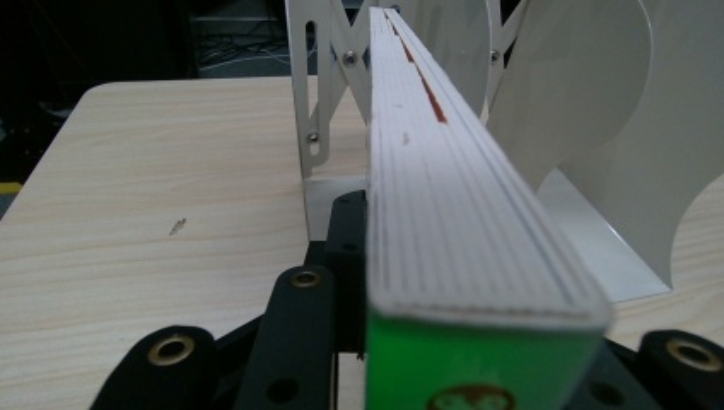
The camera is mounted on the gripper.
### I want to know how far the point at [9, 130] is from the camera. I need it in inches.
39.7 in

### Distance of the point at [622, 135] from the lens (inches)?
10.1 in

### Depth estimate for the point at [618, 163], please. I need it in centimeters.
26.1 cm

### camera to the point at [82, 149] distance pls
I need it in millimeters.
295 mm

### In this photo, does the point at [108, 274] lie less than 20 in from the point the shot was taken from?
Yes

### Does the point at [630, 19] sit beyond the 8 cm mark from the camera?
Yes

